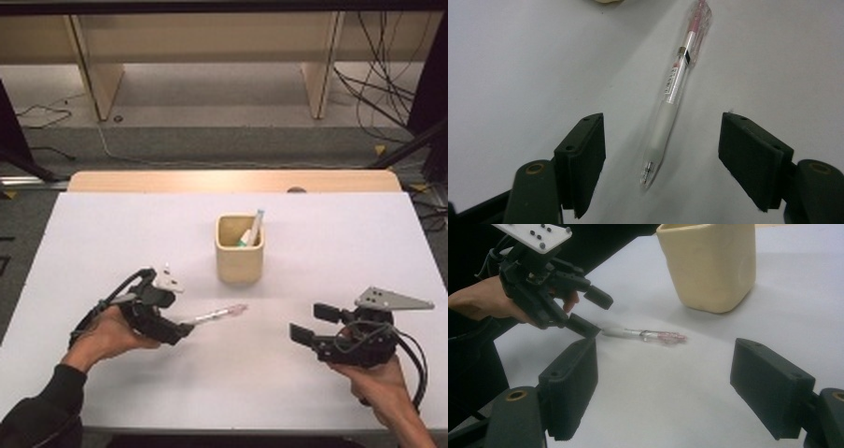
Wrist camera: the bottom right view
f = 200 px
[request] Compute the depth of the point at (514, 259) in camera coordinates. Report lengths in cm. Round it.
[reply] about 23 cm
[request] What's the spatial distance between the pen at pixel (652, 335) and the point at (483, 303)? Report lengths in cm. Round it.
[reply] about 23 cm
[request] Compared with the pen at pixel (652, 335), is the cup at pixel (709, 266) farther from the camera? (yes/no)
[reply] no
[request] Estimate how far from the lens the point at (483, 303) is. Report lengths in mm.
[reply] about 268 mm
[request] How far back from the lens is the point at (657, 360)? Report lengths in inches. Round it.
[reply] about 10 in
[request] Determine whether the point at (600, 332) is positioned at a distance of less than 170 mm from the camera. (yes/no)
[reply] no
